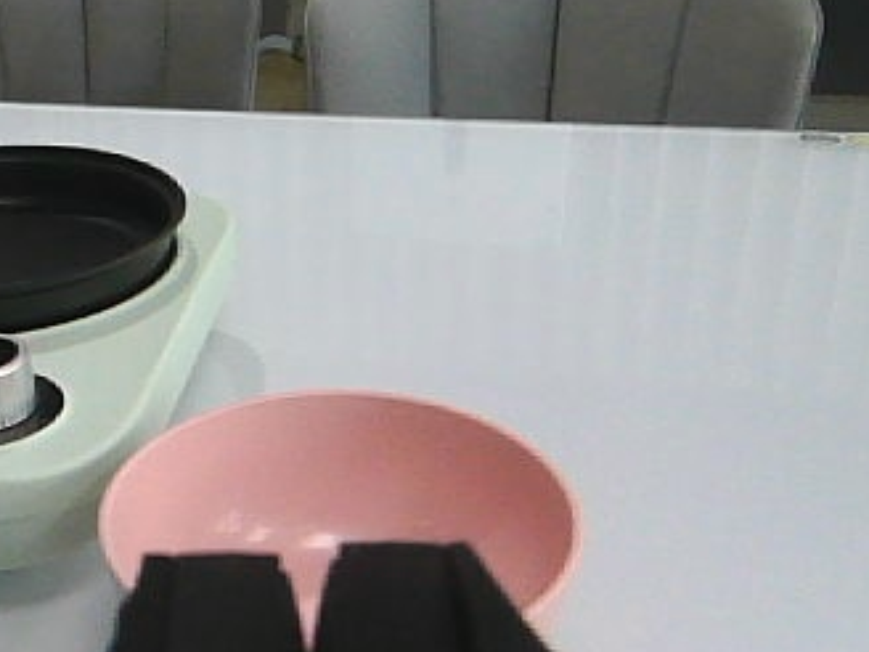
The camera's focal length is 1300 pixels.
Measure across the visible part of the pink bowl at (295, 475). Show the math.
Actual span: about 13.2 cm
Opposite edges: (99, 525), (572, 498)
Span in pixels = sqrt((572 - 99)^2 + (525 - 498)^2) = 474 px
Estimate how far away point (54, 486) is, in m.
0.384
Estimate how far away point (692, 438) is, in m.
0.509
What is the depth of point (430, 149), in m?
0.844
